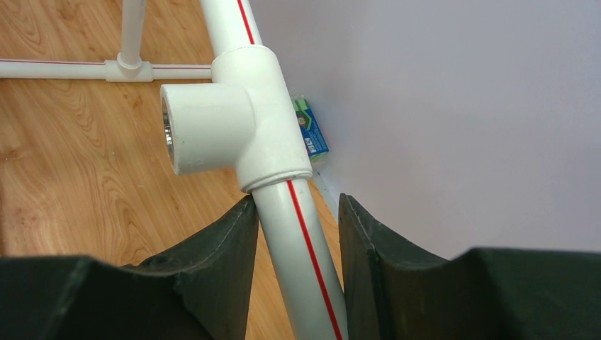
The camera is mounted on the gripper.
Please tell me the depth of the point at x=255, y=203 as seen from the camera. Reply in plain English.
From the viewpoint of this photo, the point at x=255, y=203 is 134mm away.
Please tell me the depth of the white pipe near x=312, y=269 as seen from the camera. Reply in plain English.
From the viewpoint of this photo, the white pipe near x=312, y=269 is 119mm away.
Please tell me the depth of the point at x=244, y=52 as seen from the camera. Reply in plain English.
From the viewpoint of this photo, the point at x=244, y=52 is 136mm away.
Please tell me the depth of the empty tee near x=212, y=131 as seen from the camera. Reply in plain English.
From the viewpoint of this photo, the empty tee near x=212, y=131 is 117mm away.
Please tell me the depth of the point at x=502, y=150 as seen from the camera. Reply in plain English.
From the viewpoint of this photo, the point at x=502, y=150 is 383mm away.
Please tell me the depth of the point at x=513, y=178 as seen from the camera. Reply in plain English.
From the viewpoint of this photo, the point at x=513, y=178 is 384mm away.
